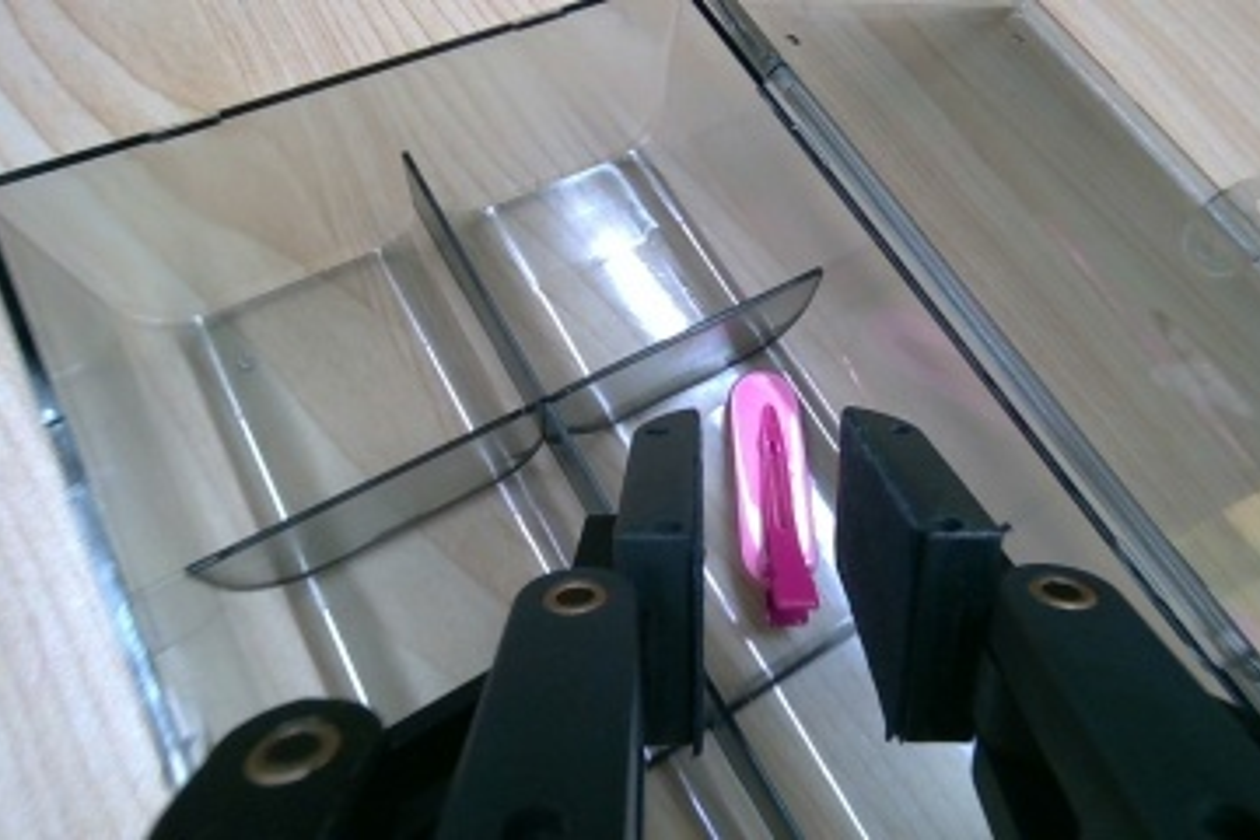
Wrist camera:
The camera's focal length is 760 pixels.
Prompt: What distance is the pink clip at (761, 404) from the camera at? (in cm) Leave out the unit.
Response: 15.6

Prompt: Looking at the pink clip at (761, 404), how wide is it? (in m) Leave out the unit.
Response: 0.013

